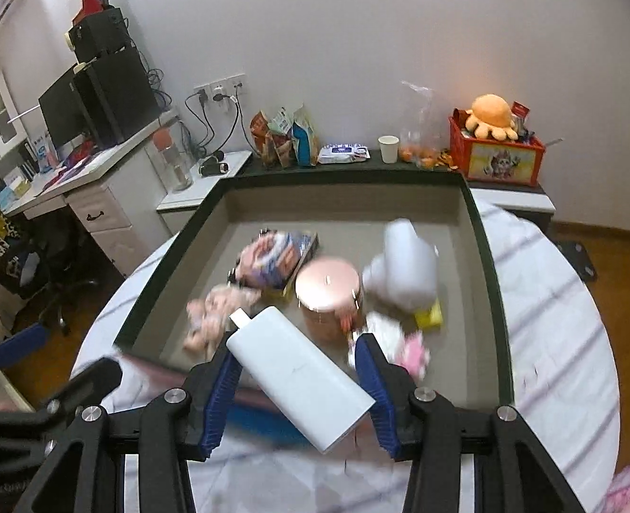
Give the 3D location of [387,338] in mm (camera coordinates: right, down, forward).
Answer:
(49, 55, 189)

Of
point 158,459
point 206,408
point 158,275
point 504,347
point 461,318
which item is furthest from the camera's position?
point 158,275

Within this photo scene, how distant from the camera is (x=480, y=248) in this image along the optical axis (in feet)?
0.693

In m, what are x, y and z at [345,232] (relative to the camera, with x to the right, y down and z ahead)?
(0.033, -0.026, 0.315)

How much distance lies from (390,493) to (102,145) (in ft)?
4.305

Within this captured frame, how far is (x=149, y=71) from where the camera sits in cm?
97.5

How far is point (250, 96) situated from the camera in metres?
1.046

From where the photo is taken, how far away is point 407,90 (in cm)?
84.4

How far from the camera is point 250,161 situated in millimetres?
1203

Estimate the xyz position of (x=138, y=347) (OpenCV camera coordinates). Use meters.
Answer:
(-0.152, 0.078, 0.212)

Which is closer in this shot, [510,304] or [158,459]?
[158,459]

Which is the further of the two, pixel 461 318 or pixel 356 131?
pixel 356 131

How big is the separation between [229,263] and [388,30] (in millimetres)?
983

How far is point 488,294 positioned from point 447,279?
6.3 centimetres

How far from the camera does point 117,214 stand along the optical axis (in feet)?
2.873

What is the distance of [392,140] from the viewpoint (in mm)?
992

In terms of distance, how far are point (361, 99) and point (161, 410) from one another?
1.139m

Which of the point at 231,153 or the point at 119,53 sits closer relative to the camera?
the point at 119,53

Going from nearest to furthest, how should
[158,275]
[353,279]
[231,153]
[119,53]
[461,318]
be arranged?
[353,279]
[461,318]
[158,275]
[119,53]
[231,153]

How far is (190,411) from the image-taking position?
0.221 ft

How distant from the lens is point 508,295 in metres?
0.222

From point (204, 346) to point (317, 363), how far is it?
5.30 inches

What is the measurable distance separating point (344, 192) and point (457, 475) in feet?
0.971
